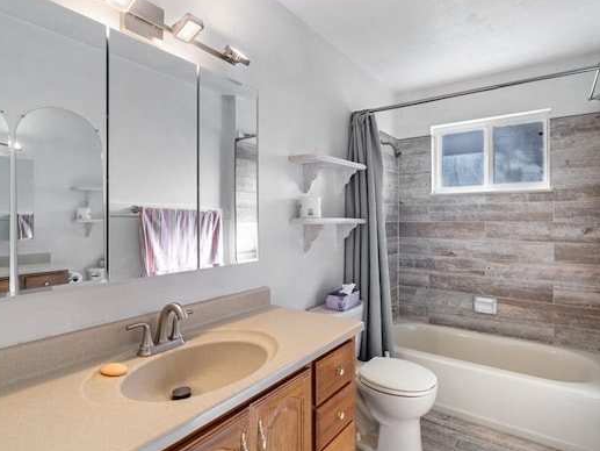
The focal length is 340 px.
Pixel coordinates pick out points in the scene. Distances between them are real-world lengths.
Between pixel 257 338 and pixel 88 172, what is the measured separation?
83 cm

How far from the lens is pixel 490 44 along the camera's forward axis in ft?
7.52

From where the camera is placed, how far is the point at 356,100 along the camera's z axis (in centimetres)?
267

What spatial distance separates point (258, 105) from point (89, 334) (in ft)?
4.11

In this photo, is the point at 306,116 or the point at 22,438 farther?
the point at 306,116

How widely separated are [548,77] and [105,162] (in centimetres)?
234

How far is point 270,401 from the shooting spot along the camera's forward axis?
105 centimetres

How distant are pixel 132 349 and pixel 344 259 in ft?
5.20

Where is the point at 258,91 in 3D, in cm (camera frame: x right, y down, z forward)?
(-21, -70, 181)

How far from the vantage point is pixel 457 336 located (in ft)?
9.41

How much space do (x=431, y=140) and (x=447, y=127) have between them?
0.18 meters

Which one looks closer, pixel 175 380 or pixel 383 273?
pixel 175 380

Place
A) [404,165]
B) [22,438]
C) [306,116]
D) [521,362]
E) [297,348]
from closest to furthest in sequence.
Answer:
[22,438]
[297,348]
[306,116]
[521,362]
[404,165]

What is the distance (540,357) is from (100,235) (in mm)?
2982

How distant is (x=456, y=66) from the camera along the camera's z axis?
2.65m

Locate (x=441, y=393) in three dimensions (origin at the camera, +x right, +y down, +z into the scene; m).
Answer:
(0.99, 1.16, 2.35)

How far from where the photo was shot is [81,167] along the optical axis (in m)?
1.19

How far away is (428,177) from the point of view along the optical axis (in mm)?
3090

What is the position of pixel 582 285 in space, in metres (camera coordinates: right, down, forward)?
(2.09, 0.44, 2.41)

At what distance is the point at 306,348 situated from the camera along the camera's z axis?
1.21 metres

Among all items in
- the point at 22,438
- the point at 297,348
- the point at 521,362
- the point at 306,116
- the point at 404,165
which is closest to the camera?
the point at 22,438

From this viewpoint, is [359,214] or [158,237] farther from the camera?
[359,214]

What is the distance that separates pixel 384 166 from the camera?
3069 millimetres
